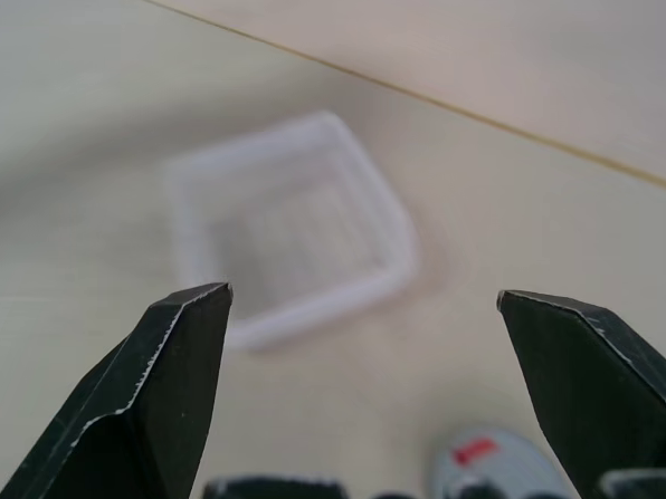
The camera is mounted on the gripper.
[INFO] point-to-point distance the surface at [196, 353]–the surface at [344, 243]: 16.2 cm
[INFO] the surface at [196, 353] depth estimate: 7.9 cm
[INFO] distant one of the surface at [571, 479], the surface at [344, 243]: the surface at [344, 243]
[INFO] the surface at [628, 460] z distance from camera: 6.4 cm
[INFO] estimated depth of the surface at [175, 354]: 7.0 cm
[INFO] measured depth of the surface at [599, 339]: 7.0 cm
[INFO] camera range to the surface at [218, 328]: 9.5 cm
